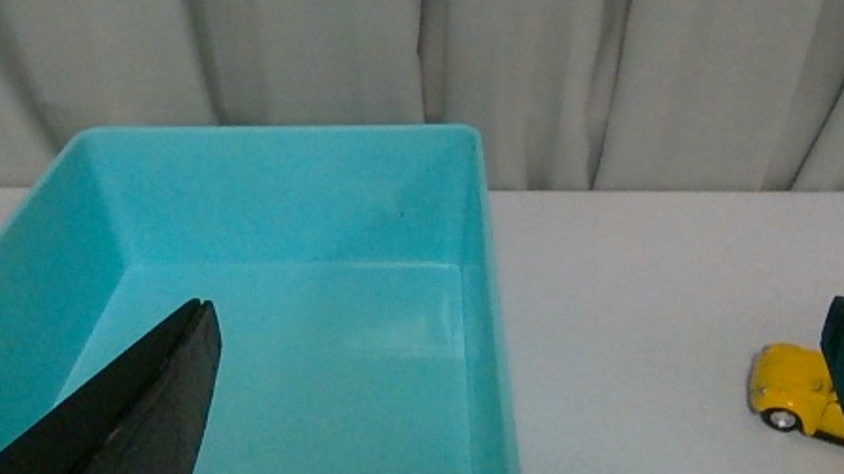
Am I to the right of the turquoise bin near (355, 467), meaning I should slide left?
yes

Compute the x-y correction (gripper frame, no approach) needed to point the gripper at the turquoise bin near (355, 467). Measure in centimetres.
left by 5.0 and down by 24.9

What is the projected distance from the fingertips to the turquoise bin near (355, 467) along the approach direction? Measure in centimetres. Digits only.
16.2

